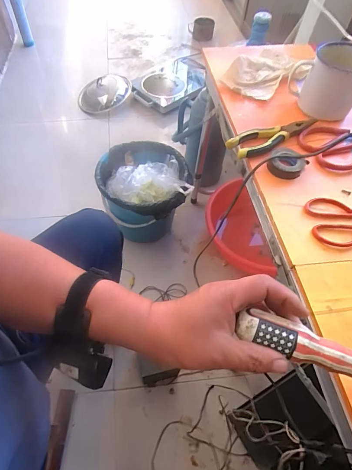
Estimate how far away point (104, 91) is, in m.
1.498
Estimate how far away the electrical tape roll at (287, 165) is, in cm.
46.8
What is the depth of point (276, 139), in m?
0.498
